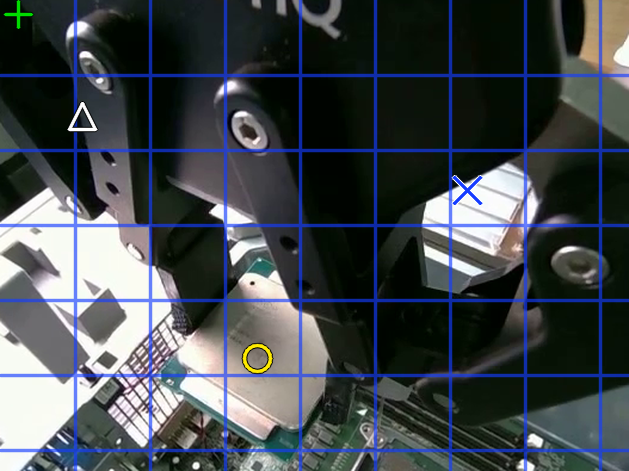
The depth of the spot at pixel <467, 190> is 58.5 cm.
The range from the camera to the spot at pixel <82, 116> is 8.8 cm.
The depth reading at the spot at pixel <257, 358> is 14.7 cm.
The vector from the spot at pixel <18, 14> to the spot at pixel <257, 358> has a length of 10.7 cm.
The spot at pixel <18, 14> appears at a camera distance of 9.2 cm.
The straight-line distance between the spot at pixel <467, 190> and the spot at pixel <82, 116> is 54.9 cm.
